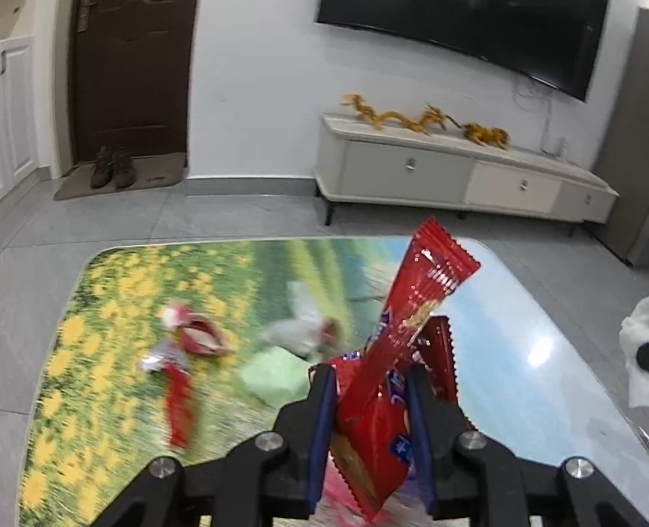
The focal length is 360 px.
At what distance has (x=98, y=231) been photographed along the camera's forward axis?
1.297 m

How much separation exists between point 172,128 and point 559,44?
2.240 m

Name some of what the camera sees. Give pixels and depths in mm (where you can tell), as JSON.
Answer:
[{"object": "tabletop", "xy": [517, 373], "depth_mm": 316}, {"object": "crumpled red-and-white scrap", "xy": [191, 334], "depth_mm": 288}, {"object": "crumpled clear bag", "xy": [301, 328]}, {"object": "loose red wrapper", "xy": [180, 400], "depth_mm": 236}]

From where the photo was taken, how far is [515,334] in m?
0.365

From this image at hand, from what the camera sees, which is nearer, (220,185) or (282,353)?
(282,353)

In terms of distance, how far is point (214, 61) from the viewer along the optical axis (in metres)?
1.292

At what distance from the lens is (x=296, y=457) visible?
0.224 ft

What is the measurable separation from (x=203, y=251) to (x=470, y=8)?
1.555 metres

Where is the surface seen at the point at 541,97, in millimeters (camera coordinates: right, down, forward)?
(1162, -946, 1545)

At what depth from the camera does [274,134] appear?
1.532 m

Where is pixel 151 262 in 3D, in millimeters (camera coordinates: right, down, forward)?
(-215, -3, 405)

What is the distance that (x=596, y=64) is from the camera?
1.425m

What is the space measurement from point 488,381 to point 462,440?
0.283 m

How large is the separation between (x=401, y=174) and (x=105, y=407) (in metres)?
1.357

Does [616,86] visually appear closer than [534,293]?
No

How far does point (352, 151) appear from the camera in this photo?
1309mm

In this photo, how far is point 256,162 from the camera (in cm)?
159.9

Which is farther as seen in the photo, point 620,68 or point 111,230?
point 620,68
